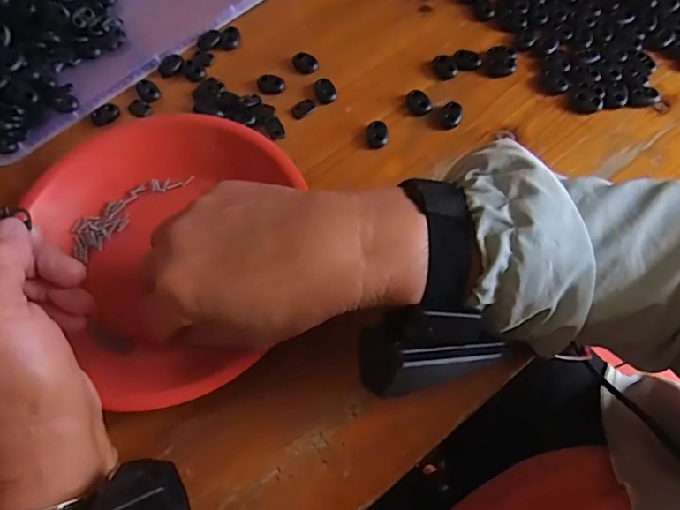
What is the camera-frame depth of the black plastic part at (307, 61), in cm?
39.4
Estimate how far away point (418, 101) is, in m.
0.373
